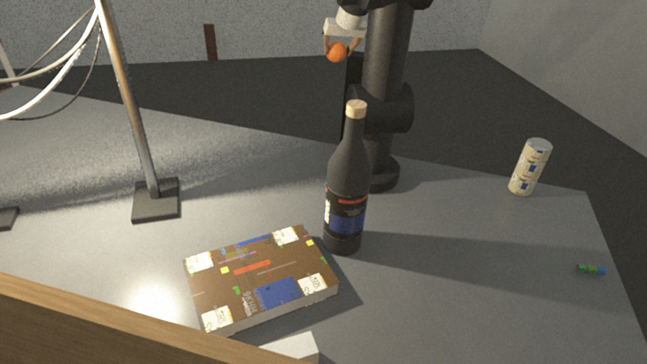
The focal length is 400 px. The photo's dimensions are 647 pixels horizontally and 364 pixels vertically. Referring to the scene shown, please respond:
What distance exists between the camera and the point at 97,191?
87.8 centimetres

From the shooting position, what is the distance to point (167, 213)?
81.1 cm

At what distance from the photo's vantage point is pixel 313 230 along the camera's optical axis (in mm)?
815

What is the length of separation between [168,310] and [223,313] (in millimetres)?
105

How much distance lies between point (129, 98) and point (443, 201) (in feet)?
2.210

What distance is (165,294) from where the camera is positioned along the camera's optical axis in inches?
26.63

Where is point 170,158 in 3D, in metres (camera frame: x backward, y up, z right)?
(-0.988, 0.058, -0.377)

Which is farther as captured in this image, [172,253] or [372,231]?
[372,231]

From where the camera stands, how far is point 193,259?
2.291 ft

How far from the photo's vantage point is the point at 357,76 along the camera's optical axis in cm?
216.9

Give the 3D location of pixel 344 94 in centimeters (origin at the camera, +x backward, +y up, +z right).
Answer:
(-224.8, 49.3, 12.0)

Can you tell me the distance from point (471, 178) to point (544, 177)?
167.6cm

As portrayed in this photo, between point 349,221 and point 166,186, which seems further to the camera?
point 166,186

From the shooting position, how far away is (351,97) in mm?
846

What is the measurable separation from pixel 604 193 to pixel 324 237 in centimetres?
220.0

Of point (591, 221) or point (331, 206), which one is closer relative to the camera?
point (331, 206)

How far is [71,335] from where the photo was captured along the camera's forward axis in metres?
0.383
